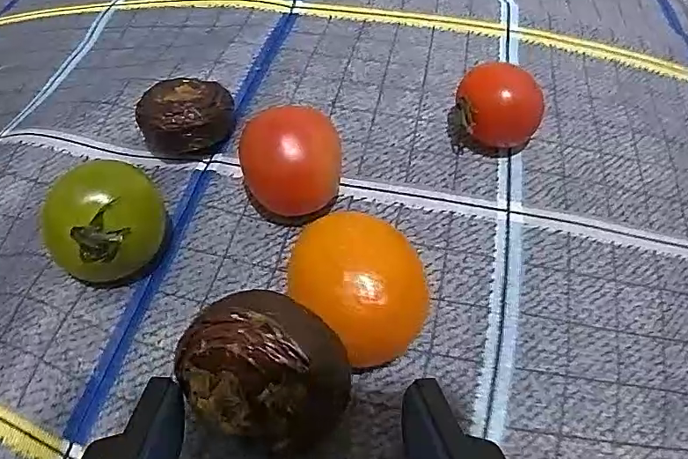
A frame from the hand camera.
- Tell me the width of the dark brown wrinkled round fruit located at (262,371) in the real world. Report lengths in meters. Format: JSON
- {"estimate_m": 0.036}
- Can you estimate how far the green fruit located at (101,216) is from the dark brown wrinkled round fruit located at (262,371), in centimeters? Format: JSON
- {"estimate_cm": 6.8}
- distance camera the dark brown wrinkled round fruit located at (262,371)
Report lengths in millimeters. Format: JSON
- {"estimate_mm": 102}
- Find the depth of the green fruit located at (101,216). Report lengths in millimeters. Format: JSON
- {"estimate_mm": 140}
